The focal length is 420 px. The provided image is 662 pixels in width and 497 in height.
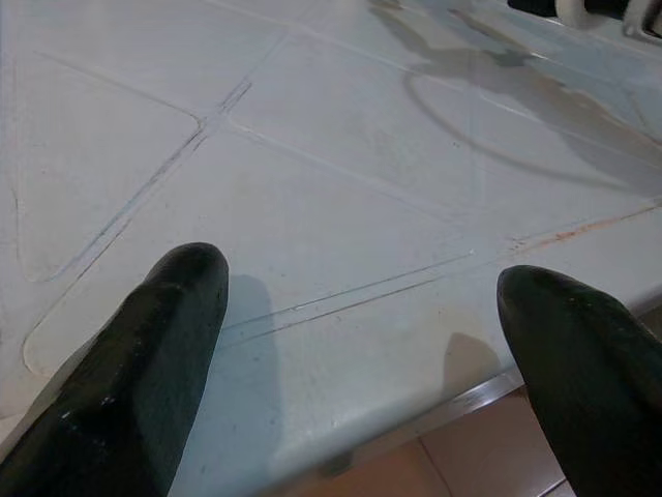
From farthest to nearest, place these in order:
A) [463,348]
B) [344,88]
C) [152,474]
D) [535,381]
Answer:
1. [344,88]
2. [463,348]
3. [535,381]
4. [152,474]

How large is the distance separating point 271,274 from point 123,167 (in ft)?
0.215

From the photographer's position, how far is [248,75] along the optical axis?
0.646ft

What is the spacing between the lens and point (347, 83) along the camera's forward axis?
0.208 m

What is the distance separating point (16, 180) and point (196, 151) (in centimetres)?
5.5

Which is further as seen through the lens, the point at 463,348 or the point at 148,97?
the point at 148,97

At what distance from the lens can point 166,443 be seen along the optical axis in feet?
0.223

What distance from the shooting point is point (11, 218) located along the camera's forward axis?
4.61 inches

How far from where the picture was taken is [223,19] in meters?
0.236

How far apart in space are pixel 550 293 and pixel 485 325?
43 millimetres

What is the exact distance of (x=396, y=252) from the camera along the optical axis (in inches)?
5.32

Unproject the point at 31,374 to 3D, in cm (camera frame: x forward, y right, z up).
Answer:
(8.9, -6.5, -2.7)

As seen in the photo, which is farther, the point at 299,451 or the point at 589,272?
the point at 589,272

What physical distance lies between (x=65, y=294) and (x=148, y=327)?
5.5cm

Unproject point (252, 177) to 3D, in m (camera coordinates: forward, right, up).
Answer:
(0.147, -0.029, 0.024)

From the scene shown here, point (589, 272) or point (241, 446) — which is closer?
point (241, 446)

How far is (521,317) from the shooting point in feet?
0.298

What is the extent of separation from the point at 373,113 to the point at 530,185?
75mm

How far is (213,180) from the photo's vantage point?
142 millimetres

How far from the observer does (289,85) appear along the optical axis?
0.196 m

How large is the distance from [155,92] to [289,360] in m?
0.132

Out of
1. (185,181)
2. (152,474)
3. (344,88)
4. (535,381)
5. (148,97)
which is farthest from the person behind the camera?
(344,88)

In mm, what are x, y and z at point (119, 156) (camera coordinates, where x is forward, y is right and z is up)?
(143, -74, 31)
